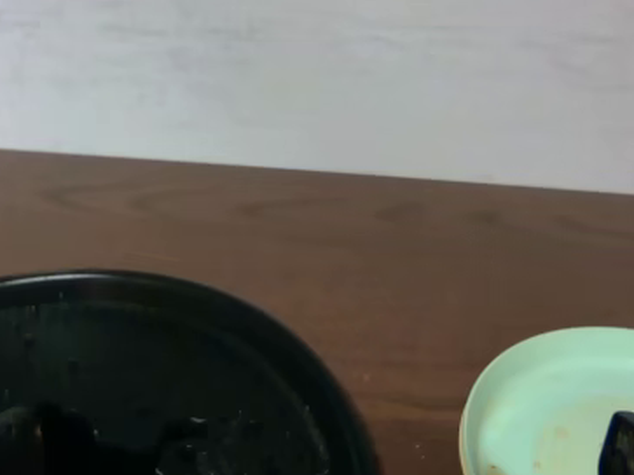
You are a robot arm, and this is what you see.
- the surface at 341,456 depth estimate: 11 inches
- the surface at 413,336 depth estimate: 15 inches
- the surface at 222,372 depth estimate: 14 inches
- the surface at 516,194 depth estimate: 24 inches
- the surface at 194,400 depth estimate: 13 inches
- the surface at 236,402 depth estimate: 13 inches
